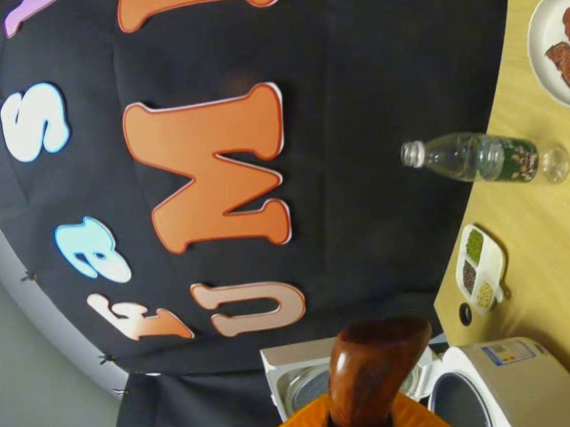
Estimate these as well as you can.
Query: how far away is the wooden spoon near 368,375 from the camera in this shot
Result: approx. 0.080 m
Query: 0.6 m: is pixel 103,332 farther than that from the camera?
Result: yes
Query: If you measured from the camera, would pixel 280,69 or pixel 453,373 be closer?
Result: pixel 453,373
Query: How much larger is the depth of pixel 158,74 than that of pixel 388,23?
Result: approx. 0.073 m
